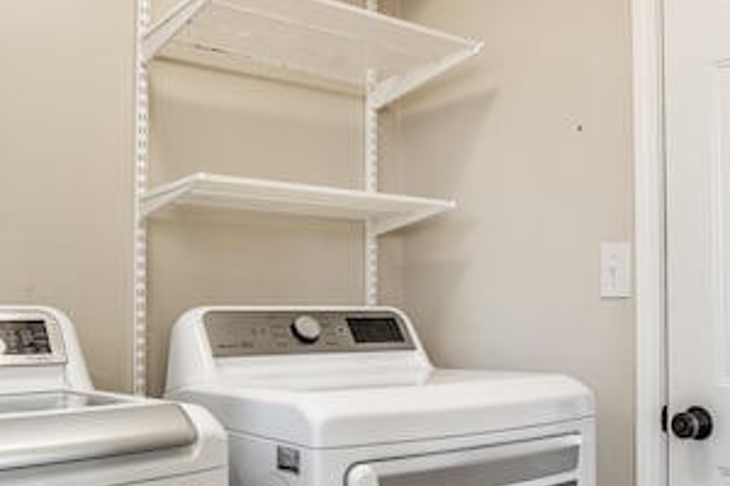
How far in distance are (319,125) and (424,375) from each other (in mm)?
835

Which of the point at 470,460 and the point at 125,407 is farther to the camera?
the point at 470,460

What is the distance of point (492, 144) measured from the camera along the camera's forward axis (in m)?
2.10

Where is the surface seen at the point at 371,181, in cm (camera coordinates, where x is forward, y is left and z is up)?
(235, -2, 18)

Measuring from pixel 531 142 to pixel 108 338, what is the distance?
114cm

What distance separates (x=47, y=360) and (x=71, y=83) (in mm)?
688

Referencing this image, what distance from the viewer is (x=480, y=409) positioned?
137 centimetres

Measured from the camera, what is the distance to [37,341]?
1516 millimetres

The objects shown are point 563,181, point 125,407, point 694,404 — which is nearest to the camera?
point 125,407

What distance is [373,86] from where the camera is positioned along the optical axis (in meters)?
2.37

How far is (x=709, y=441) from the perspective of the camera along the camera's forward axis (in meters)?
1.56

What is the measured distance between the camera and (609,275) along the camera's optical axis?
177cm

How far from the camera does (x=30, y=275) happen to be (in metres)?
1.74

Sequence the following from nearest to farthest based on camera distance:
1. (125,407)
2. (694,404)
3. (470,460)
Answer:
(125,407)
(470,460)
(694,404)

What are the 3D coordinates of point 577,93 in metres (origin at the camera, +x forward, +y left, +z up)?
(1.90, -0.50, 0.35)

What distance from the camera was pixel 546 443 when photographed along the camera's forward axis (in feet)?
4.77

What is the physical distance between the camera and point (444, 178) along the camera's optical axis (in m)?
2.25

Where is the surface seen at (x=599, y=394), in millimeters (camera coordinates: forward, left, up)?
(1776, -541, -353)

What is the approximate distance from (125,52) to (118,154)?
0.81ft

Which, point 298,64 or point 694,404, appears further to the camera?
point 298,64

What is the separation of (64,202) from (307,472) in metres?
0.95

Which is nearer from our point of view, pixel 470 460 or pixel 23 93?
pixel 470 460

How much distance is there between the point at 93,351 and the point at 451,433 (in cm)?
91
